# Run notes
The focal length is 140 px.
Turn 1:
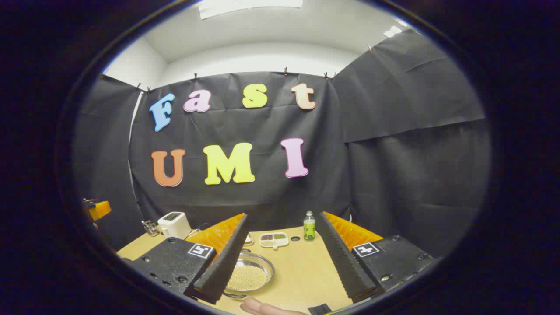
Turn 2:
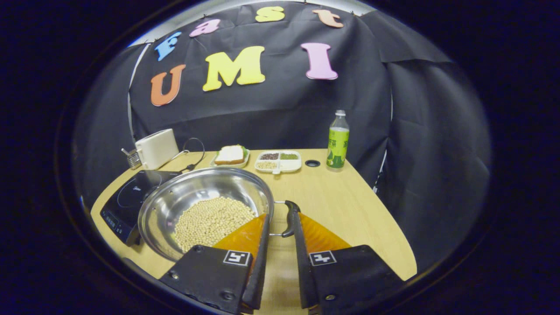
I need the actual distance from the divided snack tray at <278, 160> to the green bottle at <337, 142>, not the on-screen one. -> 22.1cm.
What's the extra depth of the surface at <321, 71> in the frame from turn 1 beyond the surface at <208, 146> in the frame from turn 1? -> 25.5cm.
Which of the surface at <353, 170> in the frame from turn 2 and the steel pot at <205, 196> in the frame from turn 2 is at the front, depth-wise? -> The steel pot at <205, 196> in the frame from turn 2.
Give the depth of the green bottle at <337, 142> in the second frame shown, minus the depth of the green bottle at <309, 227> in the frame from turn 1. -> -23.6cm.
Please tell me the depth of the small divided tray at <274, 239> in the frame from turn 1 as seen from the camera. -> 67.7cm.
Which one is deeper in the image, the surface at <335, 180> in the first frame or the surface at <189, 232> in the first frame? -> The surface at <335, 180> in the first frame.
